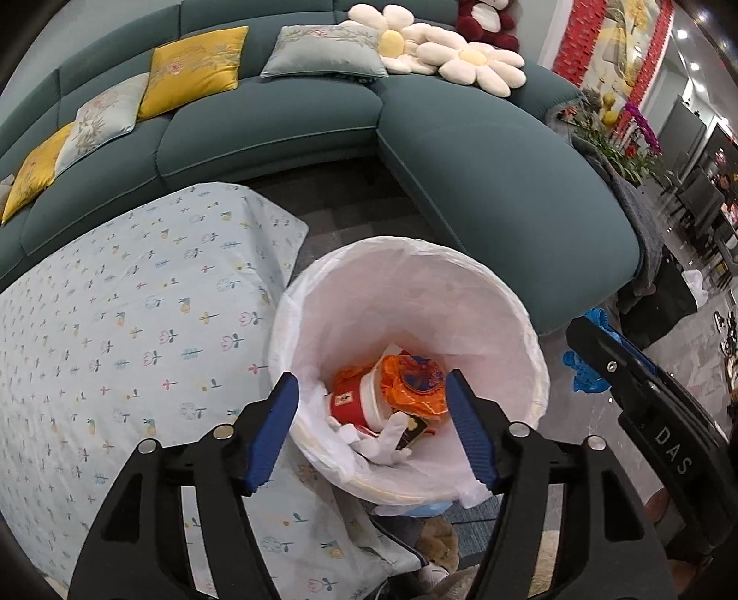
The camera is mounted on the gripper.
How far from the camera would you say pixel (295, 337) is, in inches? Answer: Approx. 8.4 inches
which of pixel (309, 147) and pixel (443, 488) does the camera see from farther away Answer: Pixel (309, 147)
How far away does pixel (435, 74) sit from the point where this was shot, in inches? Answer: Approx. 36.3 inches
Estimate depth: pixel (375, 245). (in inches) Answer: Approx. 11.0 inches
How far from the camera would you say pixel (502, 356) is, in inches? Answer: Approx. 11.1 inches
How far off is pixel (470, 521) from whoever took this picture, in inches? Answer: Approx. 19.7 inches
